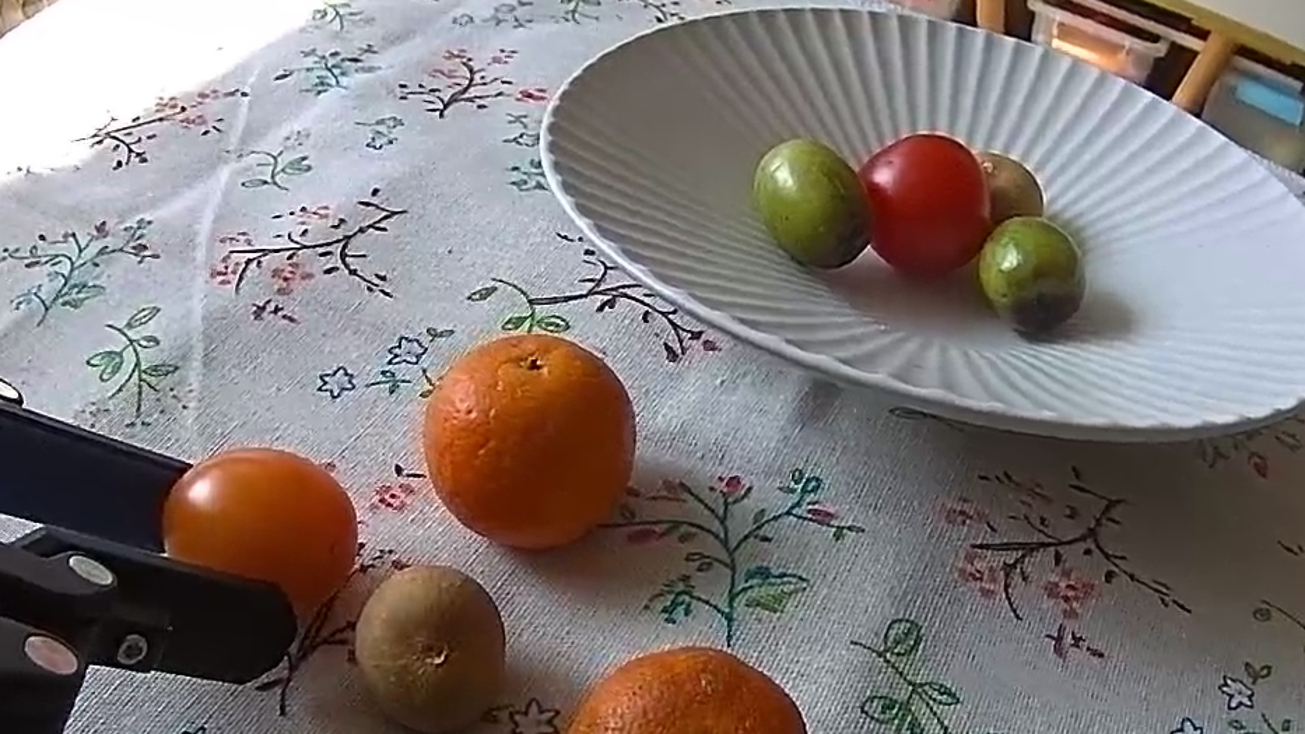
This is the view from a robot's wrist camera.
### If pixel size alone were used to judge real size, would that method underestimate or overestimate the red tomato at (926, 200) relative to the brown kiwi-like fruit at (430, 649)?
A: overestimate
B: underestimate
B

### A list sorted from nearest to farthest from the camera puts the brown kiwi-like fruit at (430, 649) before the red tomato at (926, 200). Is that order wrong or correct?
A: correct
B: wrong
A

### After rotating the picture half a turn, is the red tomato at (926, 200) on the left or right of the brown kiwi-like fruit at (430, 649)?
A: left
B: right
A

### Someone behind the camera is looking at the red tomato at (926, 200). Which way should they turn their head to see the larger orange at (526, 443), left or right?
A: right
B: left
B

